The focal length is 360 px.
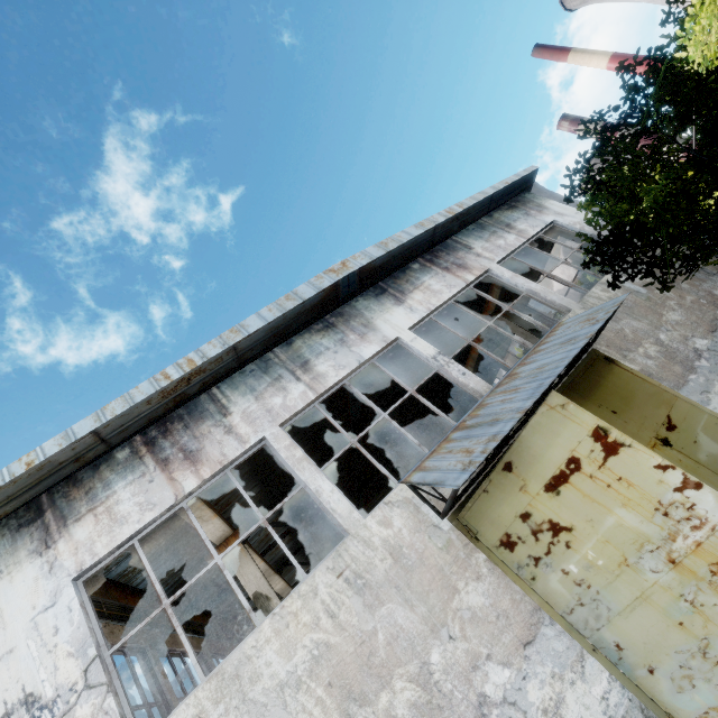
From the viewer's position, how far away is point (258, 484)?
41.1 feet

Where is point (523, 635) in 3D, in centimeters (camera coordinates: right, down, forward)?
(241, 405, 526)

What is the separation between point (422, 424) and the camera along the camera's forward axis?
76.2ft

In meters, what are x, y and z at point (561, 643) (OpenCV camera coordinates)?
(2.93, 4.11, 5.19)

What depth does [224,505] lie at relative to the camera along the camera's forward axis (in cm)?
1169

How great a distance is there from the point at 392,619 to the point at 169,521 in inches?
293

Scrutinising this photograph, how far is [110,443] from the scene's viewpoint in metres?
7.26

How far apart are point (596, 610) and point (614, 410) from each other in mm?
4124

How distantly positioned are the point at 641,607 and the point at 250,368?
8.05 m

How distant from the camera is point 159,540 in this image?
10188 mm

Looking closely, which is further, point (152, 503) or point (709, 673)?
point (152, 503)

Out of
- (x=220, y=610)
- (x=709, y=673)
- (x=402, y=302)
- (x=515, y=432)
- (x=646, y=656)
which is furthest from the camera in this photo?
(x=220, y=610)

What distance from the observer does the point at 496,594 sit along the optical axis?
18.4 feet

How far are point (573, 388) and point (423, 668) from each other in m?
6.14

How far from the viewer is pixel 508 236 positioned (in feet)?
39.9

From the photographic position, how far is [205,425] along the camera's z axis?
7645mm

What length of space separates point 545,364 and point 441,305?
362cm

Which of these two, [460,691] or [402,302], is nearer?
[460,691]

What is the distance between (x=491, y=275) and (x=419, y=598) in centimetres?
890

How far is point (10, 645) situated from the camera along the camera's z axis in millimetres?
5309

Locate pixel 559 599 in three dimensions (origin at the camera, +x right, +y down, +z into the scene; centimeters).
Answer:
(300, 361, 538)

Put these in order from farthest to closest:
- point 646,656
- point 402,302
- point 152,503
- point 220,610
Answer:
point 220,610 → point 402,302 → point 152,503 → point 646,656

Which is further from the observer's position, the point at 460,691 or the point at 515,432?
the point at 515,432
